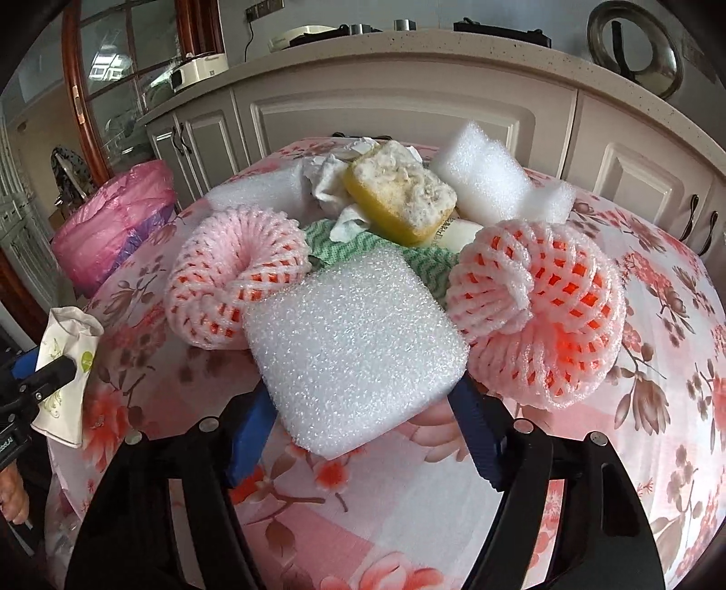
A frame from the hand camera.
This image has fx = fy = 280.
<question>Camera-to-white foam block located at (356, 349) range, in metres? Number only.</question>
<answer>0.095</answer>
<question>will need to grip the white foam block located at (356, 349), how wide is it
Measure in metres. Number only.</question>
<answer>0.068</answer>
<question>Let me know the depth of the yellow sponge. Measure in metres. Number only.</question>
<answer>0.156</answer>
